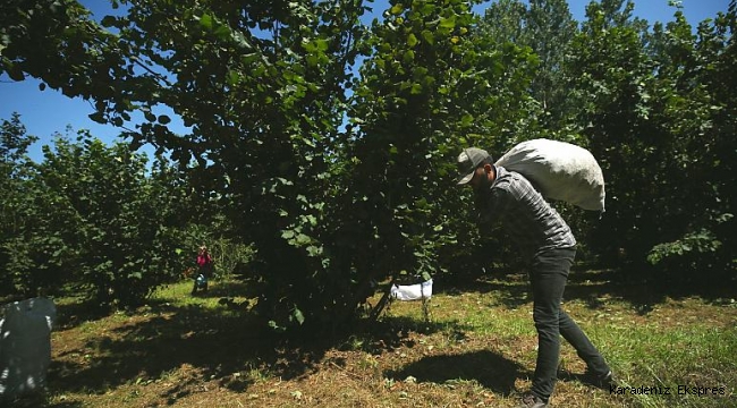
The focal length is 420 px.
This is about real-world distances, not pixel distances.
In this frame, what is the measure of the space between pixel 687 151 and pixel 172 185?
897 cm

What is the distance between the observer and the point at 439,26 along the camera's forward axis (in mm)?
3609

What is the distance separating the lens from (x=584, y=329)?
5.18 meters

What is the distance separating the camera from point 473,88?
387 centimetres

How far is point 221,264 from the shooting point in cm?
1711

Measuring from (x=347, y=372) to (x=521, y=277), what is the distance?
900cm

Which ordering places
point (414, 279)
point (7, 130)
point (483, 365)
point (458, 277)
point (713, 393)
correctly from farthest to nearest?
point (7, 130)
point (458, 277)
point (414, 279)
point (483, 365)
point (713, 393)

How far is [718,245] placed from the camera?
6590 mm

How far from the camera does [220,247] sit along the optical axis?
56.8ft

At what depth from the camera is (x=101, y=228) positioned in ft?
27.5

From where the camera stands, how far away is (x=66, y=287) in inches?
523

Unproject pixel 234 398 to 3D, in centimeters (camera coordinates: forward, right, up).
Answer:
(357, -114, -164)

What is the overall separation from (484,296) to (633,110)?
176 inches

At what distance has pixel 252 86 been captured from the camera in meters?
3.75

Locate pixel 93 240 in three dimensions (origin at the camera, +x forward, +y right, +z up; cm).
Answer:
(841, -548, -74)

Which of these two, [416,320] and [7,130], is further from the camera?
[7,130]

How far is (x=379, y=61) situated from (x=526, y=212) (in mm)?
1849

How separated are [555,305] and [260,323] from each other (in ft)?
11.8

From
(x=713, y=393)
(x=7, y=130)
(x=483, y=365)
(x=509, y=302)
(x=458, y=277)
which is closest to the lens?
(x=713, y=393)

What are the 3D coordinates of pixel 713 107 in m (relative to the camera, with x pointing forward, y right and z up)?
(6.79, 5.56, 1.56)

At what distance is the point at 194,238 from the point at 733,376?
9.89 meters

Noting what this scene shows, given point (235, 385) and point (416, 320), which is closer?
point (235, 385)

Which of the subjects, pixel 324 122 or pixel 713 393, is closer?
pixel 713 393
